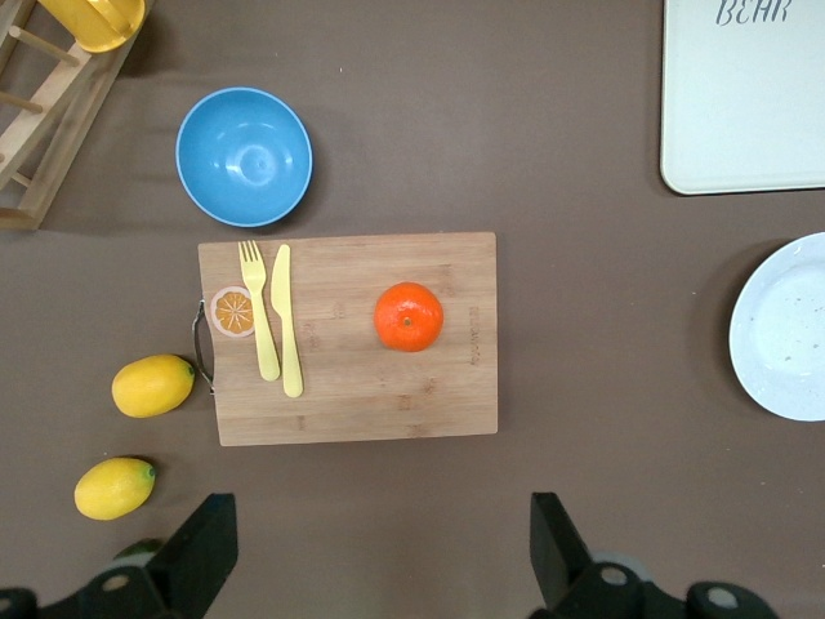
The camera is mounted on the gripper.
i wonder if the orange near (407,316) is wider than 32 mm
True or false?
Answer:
true
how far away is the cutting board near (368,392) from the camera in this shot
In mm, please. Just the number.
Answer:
580
